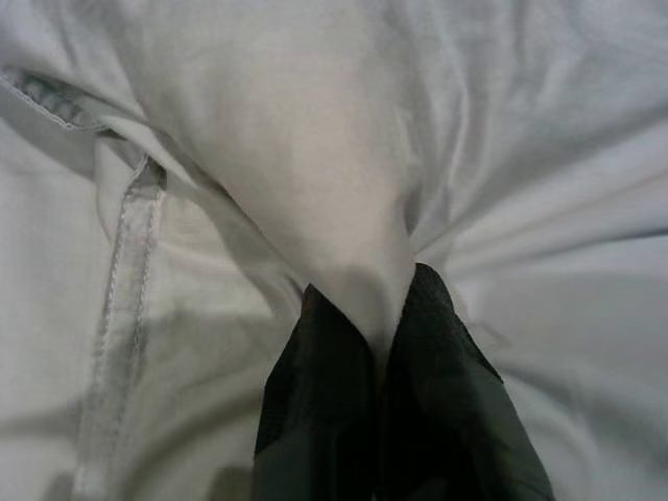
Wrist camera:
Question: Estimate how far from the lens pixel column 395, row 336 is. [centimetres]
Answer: Approx. 6.2 cm.

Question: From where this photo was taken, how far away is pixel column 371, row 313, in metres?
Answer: Approx. 0.064 m.

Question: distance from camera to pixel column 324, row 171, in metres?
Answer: Approx. 0.064 m.

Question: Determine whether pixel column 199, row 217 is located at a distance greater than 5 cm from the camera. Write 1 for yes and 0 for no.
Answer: 1

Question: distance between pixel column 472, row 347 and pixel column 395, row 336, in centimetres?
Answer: Approx. 1.1 cm.

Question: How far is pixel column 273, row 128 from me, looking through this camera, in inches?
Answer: Approx. 2.6 in.

